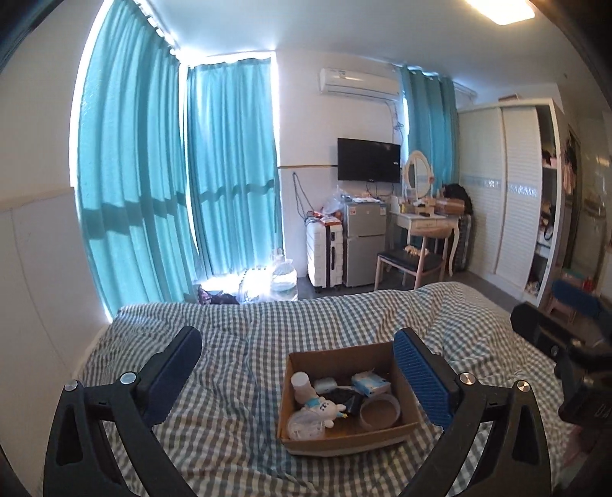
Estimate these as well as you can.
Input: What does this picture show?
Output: It shows a bedroom viewed past robotic gripper jaws, with an open box of small items resting on the bed.
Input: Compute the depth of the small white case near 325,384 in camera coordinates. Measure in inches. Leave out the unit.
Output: 17.2
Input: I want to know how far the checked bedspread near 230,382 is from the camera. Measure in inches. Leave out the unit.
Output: 18.1
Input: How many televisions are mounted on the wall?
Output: There is one television on the wall.
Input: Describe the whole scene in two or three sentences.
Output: A bedroom is seen from over a bed with a checked cover, where an open box holds assorted small items between dark gripper jaws. Behind the bed are long turquoise curtains, a suitcase, a small fridge, a wall-mounted TV and a dressing table with a chair. A white wardrobe with a partly open sliding door stands on the right.
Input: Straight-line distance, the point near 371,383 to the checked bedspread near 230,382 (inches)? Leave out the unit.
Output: 11.9
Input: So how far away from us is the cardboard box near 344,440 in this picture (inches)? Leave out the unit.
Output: 10.6
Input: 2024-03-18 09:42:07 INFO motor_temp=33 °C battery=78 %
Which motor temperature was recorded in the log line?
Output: The recorded motor temperature was 33 °C.
